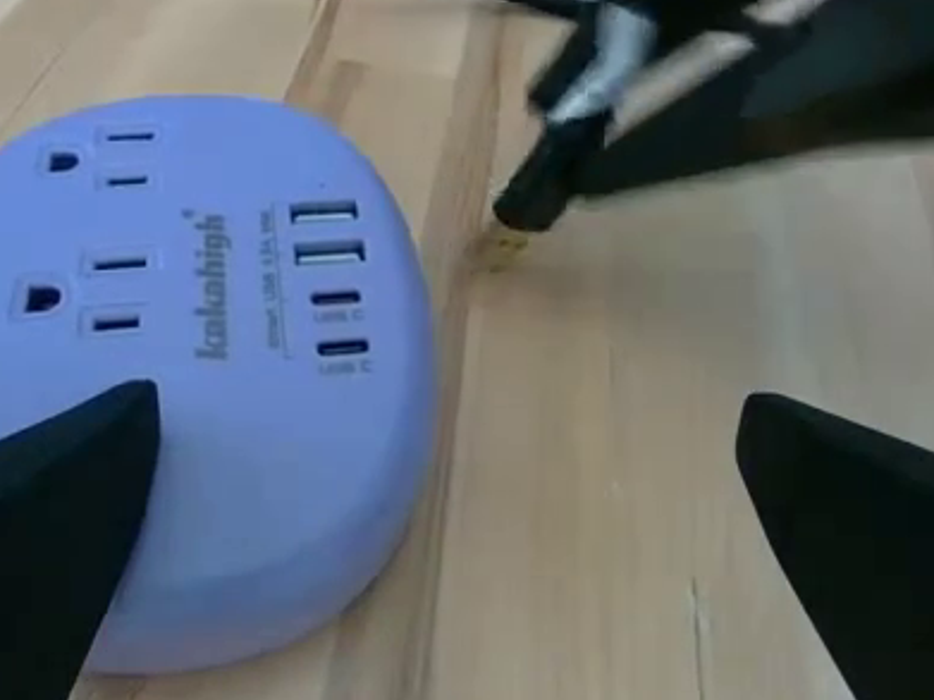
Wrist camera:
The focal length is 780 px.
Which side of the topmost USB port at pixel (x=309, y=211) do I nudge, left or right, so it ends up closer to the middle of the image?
Left.
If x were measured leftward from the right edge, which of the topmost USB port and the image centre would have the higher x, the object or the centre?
The object.
